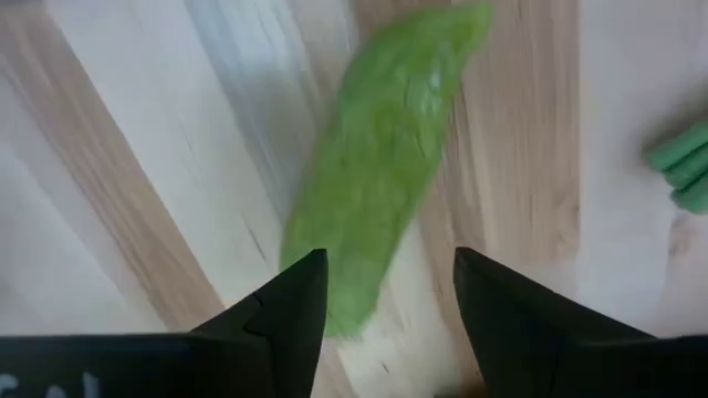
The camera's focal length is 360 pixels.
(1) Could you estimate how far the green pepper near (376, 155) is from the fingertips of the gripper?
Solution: The fingertips are 4.8cm from the green pepper near (376, 155).
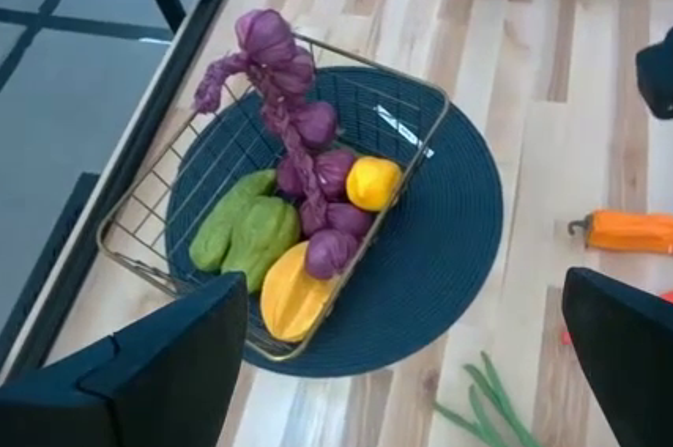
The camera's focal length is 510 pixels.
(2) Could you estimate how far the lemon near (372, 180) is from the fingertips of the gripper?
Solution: The fingertips are 39.2cm from the lemon near (372, 180).
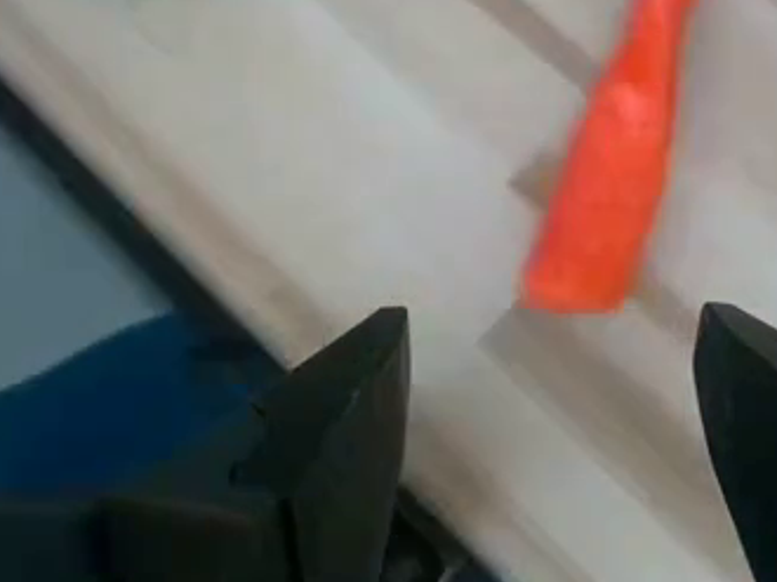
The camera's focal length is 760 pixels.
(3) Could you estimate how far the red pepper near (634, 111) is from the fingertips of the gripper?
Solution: The fingertips are 10.4cm from the red pepper near (634, 111).
